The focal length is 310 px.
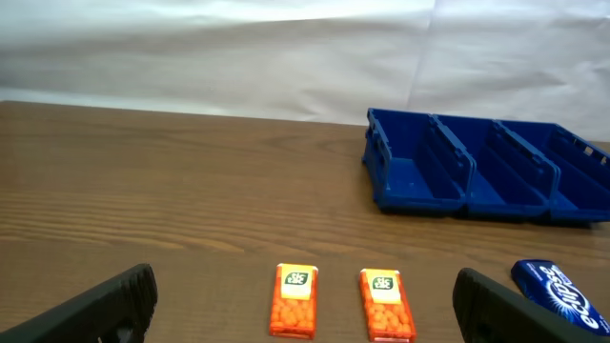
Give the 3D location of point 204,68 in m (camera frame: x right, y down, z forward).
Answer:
(-0.171, -0.190, 0.561)

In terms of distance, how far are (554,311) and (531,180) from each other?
174 mm

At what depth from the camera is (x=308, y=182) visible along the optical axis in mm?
438

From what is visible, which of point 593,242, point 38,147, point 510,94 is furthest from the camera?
point 510,94

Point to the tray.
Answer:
(477, 181)

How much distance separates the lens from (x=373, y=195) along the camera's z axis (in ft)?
1.379

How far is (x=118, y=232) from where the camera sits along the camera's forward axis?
1.085 feet

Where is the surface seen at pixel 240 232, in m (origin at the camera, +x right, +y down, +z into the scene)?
(-0.064, 0.067, 0.343)

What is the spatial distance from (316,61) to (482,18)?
0.278 m

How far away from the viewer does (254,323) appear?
256 mm

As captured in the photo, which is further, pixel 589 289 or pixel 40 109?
pixel 40 109

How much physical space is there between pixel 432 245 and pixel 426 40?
1.170ft

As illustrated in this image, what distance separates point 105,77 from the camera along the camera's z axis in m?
0.576

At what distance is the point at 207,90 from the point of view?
22.97 inches

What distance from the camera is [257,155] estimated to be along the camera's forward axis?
0.489 meters

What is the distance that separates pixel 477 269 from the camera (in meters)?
0.320

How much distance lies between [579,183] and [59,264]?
0.621m

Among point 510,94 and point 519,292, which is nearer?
point 519,292
